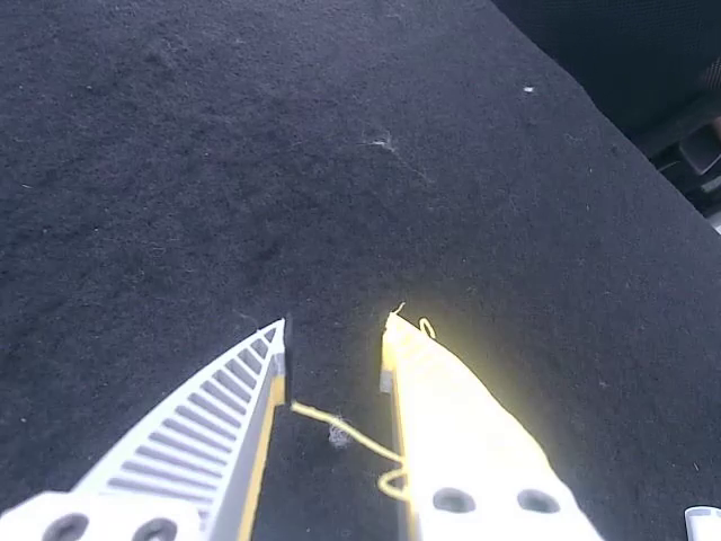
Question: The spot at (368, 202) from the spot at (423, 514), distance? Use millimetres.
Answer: about 178 mm

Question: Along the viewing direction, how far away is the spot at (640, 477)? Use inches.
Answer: about 9.4 in

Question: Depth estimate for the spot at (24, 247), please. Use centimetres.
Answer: about 16.6 cm

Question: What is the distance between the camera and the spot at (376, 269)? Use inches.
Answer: about 8.8 in

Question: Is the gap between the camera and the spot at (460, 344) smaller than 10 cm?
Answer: nope

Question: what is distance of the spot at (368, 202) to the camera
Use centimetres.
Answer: about 23.9 cm

